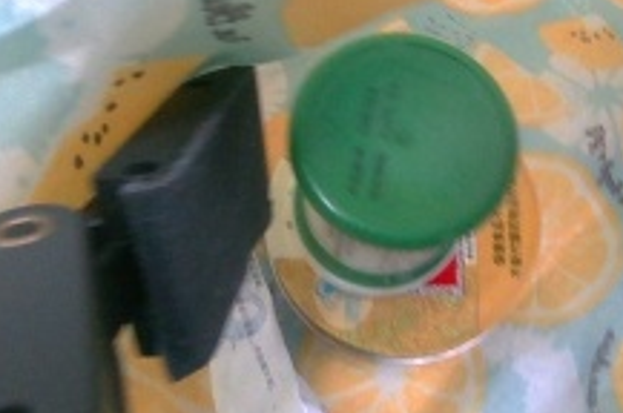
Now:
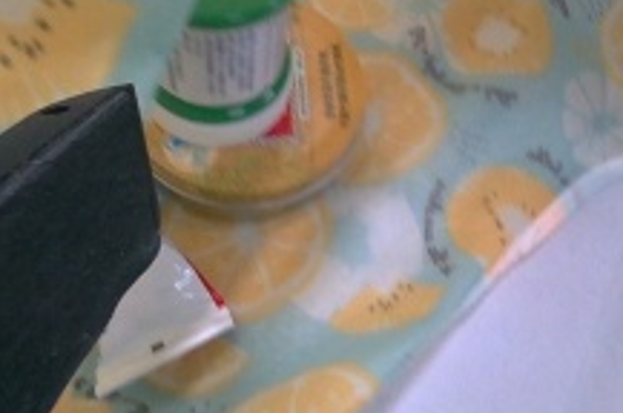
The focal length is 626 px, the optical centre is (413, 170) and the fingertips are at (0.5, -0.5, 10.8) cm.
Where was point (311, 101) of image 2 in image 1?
[479, 241]
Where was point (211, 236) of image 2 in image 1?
[351, 373]
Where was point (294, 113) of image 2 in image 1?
[459, 256]
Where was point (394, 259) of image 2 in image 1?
out of view
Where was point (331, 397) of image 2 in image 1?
out of view
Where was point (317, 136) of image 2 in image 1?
[483, 286]
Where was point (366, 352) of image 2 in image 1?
out of view
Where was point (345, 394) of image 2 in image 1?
out of view
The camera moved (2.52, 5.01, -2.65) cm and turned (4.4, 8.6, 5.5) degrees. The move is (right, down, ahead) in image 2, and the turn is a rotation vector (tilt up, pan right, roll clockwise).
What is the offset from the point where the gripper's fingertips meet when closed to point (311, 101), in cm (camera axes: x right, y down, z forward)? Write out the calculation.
Match in image 1: (479, 241)
Lens distortion: small
With the camera's turn undone = (479, 241) rotated by (-4.4, -8.6, -5.5) degrees = (394, 288)
Disparity in y = 288 - 101 = 187 px
Pixels from centre = 288 - 170 = 118 px
Depth = (focal length · move down - pixels from centre · move ahead) / disparity = (626 · 5.01 - 118 · (-2.65)) / 187 = (3136.26 - (-312.7)) / 187 = 3448.96 / 187 = 18.4 cm
Right of the camera = (x - centre x) · depth / focal length = (311 - 413) · 18.4 / 626 = -3.0 cm
Down from the camera = (y - centre y) · depth / focal length = (101 - 170) · 18.4 / 626 = -2.0 cm
From the fingertips = (right, down, depth) - fingertips = (-3.0, -2.0, 18.4) - (0.5, -0.5, 10.8) = (-3.5, -1.5, 7.6) cm
Would the fingertips close on that exact spot? no
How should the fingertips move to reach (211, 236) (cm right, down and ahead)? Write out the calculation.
Match in image 1: (351, 373)
Lens distortion: small
With the camera's turn undone = (351, 373) rotated by (-4.4, -8.6, -5.5) degrees = (274, 443)
Disparity in y = 443 - 236 = 207 px
Pixels from centre = 443 - 170 = 273 px
Depth = (focal length · move down - pixels from centre · move ahead) / disparity = (626 · 5.01 - 273 · (-2.65)) / 207 = (3136.26 - (-723.45)) / 207 = 3859.71 / 207 = 18.6 cm
Right of the camera = (x - centre x) · depth / focal length = (211 - 413) · 18.6 / 626 = -6.0 cm
Down from the camera = (y - centre y) · depth / focal length = (236 - 170) · 18.6 / 626 = 2.0 cm
From the fingertips = (right, down, depth) - fingertips = (-6.0, 2.0, 18.6) - (0.5, -0.5, 10.8) = (-6.5, 2.5, 7.8) cm
Would the fingertips close on that exact spot? no
